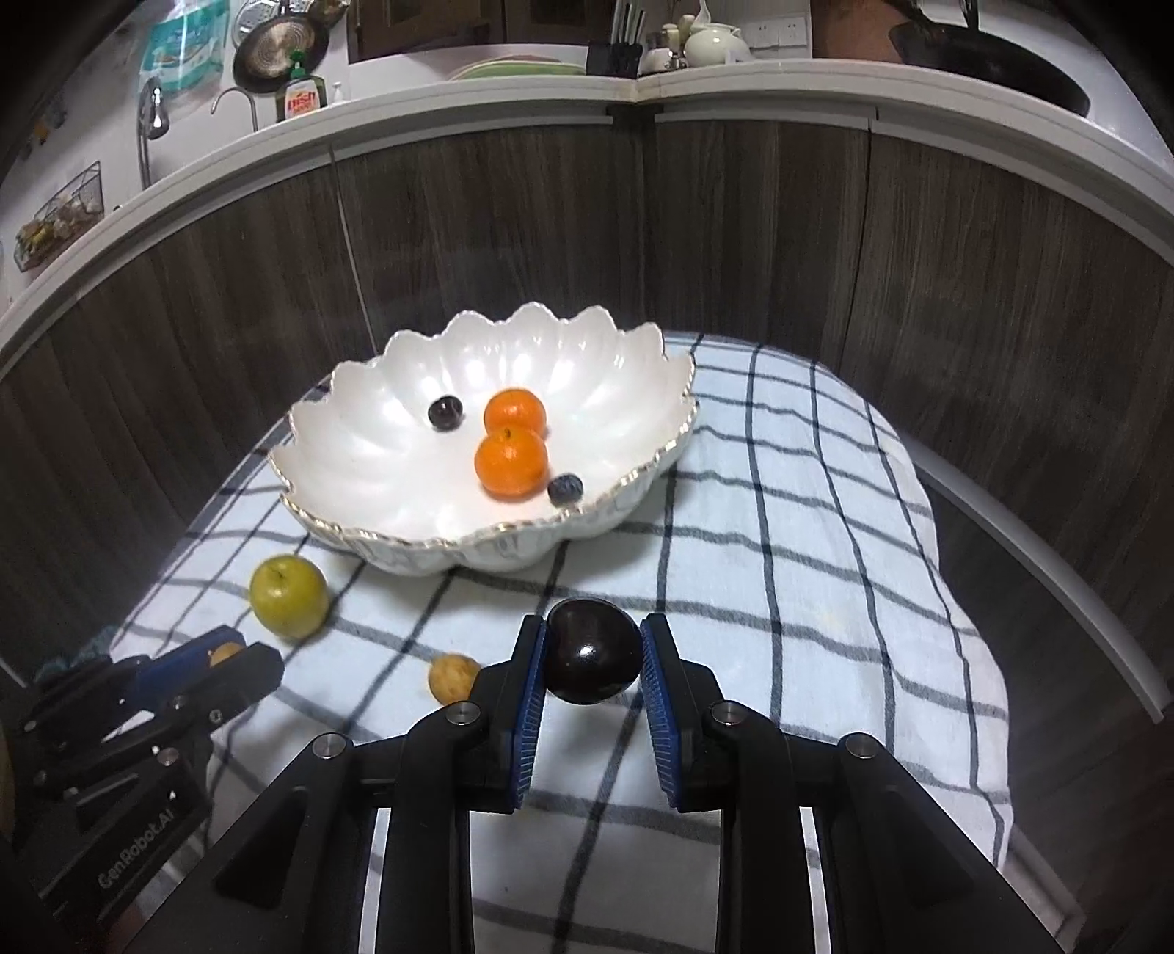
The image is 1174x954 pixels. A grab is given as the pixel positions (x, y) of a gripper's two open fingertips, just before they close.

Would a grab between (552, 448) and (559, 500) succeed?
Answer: No

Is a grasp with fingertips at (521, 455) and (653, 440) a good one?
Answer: No

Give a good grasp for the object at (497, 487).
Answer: [[458, 484], [570, 470]]

